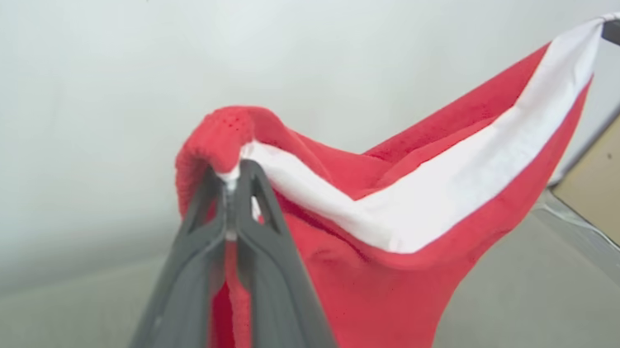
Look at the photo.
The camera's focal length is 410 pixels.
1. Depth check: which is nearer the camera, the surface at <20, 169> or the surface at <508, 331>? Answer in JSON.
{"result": "surface at <20, 169>"}
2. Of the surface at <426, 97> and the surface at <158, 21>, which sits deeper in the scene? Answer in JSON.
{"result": "surface at <426, 97>"}
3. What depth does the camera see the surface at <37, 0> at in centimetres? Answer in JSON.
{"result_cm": 26.7}
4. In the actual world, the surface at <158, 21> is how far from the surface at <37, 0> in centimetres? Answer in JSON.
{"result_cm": 9.9}
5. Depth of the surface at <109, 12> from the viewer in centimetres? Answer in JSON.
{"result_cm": 30.4}
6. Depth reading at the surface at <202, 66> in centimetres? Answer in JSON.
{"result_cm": 38.3}
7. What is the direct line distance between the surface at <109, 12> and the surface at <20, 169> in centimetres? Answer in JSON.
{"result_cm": 17.7}
